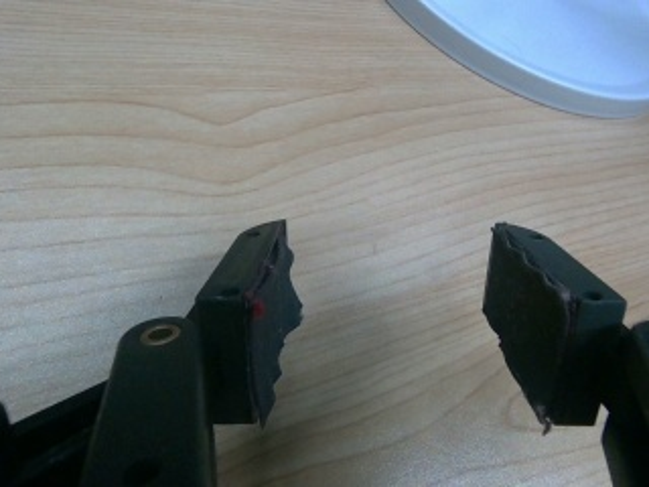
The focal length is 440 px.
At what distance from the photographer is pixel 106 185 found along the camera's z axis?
13.1 cm

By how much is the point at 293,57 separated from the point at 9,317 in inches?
5.20

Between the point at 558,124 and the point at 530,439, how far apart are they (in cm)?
14.8

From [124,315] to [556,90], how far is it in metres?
0.204

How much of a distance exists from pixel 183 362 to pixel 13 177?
0.097 m

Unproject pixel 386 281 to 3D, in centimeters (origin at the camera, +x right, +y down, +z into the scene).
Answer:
(2.0, 1.2, 13.7)

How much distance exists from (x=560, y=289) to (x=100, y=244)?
11.2 centimetres

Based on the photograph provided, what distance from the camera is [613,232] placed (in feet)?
0.572

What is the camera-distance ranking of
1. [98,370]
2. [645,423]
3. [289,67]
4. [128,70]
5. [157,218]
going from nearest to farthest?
[645,423]
[98,370]
[157,218]
[128,70]
[289,67]

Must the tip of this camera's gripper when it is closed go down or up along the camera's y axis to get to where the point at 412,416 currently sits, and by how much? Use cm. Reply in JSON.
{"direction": "down", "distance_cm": 4.5}

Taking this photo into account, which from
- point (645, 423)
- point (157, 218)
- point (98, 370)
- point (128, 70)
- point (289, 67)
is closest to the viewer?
point (645, 423)

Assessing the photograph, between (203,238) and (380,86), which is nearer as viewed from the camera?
(203,238)

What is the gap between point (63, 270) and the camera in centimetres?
11.6

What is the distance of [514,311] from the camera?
0.287ft

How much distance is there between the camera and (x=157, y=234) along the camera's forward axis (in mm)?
127

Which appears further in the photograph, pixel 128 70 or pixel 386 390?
pixel 128 70

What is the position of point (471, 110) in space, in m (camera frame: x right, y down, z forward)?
(0.065, -0.059, 0.191)

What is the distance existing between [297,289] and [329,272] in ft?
0.038

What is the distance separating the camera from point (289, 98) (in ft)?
0.547

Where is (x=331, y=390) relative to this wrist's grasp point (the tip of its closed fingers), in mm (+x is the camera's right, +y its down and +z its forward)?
(-14, 37, 6)

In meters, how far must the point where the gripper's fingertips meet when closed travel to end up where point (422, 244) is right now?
0.041

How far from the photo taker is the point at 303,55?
0.181 metres

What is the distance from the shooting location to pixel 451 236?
152 mm

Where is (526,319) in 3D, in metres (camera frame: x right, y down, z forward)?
(0.039, 0.015, 0.083)

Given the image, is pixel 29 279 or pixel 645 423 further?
pixel 29 279

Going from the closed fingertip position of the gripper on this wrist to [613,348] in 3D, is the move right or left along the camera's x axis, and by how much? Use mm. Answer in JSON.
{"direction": "right", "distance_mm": 32}

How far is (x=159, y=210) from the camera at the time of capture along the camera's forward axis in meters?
0.131
